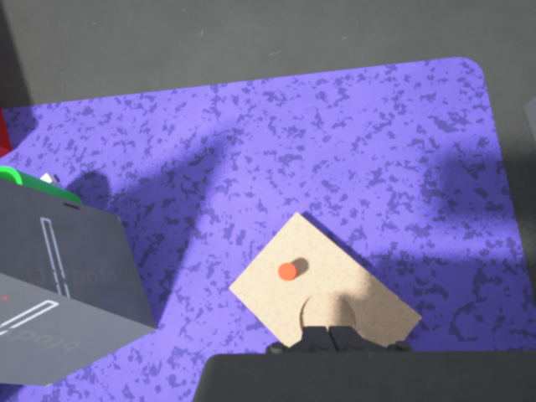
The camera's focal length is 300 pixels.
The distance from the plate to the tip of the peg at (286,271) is 14 millimeters.
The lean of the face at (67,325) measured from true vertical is 22 deg.
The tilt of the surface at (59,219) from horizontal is 90 deg.
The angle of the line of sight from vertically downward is 17 deg.
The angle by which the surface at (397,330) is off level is 0 deg.
